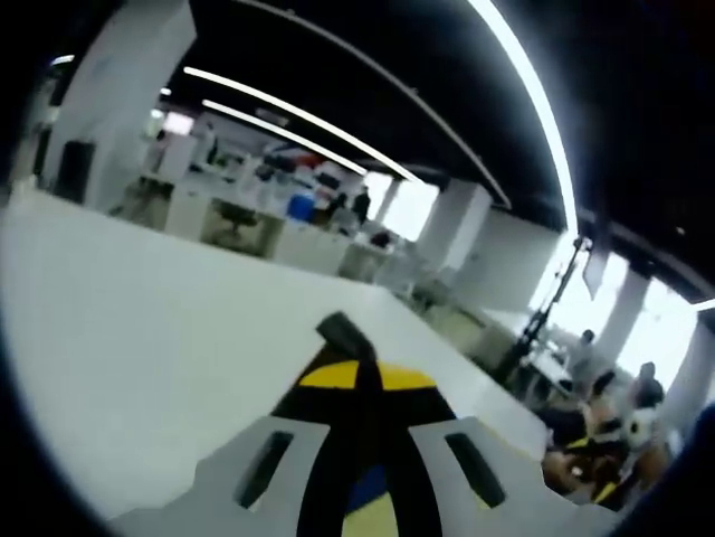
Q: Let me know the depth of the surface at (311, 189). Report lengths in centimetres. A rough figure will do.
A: Approximately 583 centimetres.
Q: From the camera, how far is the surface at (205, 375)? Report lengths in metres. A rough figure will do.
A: Approximately 0.32 metres.
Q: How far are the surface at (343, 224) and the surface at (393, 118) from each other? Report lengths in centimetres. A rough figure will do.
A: Approximately 219 centimetres.
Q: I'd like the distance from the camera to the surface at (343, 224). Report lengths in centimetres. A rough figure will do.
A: Approximately 294 centimetres.
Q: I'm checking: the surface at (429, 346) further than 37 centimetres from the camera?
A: Yes.
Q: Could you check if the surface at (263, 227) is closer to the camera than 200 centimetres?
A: No.
